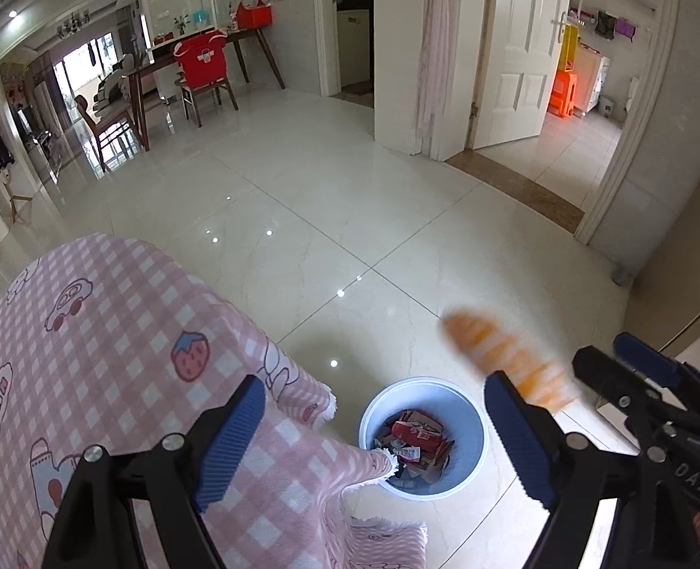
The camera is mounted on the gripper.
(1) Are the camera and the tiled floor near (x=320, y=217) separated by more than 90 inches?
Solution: no
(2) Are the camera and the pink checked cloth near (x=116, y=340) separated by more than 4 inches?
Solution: yes
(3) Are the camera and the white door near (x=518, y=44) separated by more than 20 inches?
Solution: yes
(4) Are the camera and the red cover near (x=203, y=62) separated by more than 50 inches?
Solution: yes
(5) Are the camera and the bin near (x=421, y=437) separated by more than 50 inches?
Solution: no
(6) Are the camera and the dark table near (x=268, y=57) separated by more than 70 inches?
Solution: yes
